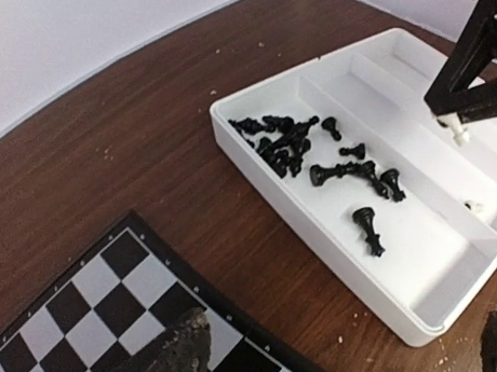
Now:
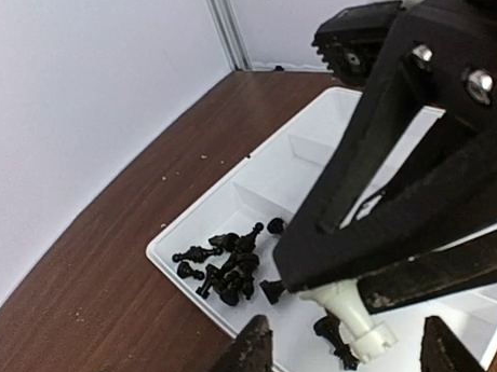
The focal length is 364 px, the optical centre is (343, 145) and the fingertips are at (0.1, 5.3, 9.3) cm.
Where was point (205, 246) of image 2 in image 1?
[260, 121]
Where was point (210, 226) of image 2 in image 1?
[267, 106]
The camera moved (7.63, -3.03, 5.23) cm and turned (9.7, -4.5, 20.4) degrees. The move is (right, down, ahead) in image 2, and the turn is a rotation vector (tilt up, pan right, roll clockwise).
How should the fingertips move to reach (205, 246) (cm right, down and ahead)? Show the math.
Match in image 1: (260, 121)
Lens distortion: too large to triangulate
Estimated depth ≈ 31.1 cm
Right of the camera ≈ -12.7 cm
Down from the camera ≈ 9.3 cm
Offset = (right, down, depth) - fingertips = (-12.7, 9.3, 31.1) - (0.1, 5.3, 9.3) = (-12.8, 4.0, 21.8) cm
If I closed now, would that point be between the fingertips? no
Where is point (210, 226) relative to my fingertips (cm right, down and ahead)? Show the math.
Match in image 1: (267, 106)
Lens distortion: too large to triangulate
Estimated depth ≈ 32.1 cm
Right of the camera ≈ -12.5 cm
Down from the camera ≈ 7.7 cm
Offset = (right, down, depth) - fingertips = (-12.5, 7.7, 32.1) - (0.1, 5.3, 9.3) = (-12.6, 2.4, 22.8) cm
If I closed now, would that point be between the fingertips? no
